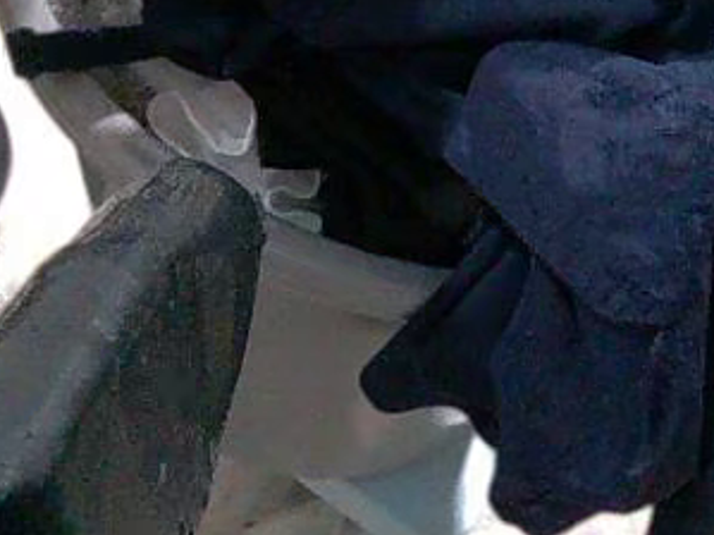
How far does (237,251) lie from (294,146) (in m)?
0.22

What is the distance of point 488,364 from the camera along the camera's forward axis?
27.2 centimetres

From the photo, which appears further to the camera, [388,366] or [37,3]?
[37,3]

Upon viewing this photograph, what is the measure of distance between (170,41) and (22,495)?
10.07 inches

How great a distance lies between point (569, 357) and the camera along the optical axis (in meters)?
0.25

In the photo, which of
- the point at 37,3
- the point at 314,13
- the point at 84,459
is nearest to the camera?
the point at 84,459

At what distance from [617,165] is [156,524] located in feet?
0.57

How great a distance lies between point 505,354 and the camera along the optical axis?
0.863 feet

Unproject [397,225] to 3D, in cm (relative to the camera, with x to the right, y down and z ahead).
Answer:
(1.4, -1.4, 31.9)

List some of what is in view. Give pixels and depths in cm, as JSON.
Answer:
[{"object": "navy garment", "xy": [622, 120], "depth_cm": 23.0}]

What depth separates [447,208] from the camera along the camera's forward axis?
307 mm

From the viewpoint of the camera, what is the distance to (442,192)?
30.5 cm

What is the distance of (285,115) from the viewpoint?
31.1cm

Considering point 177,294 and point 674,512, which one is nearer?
point 177,294

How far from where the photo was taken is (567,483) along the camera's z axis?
25.9cm

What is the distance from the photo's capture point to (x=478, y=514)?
1.894 feet

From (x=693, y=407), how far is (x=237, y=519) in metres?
0.63

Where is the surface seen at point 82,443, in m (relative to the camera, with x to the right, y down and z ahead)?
(-0.017, 0.011, 0.067)
